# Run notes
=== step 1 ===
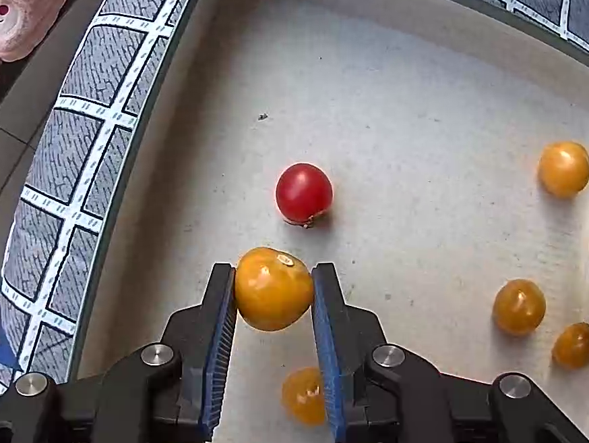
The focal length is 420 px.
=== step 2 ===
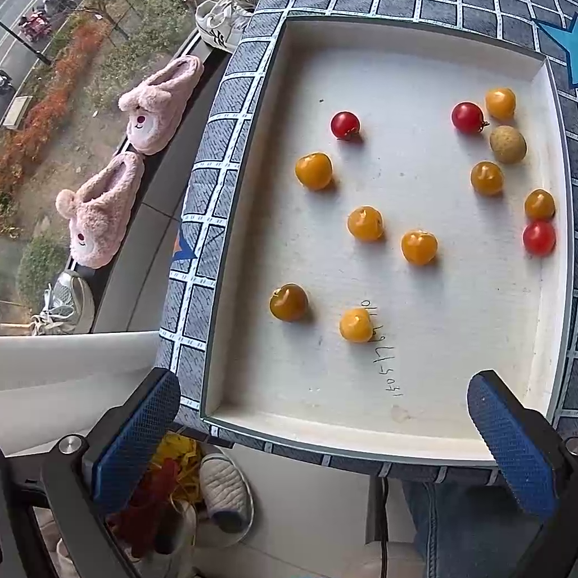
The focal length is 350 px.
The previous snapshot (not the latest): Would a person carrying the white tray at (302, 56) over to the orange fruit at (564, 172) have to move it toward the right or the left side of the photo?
right
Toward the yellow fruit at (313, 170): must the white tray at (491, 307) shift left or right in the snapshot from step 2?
left
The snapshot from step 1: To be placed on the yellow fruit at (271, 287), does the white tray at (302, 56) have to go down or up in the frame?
down
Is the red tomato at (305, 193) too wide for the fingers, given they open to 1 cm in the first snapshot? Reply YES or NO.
YES
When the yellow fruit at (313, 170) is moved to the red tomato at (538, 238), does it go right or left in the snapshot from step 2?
right
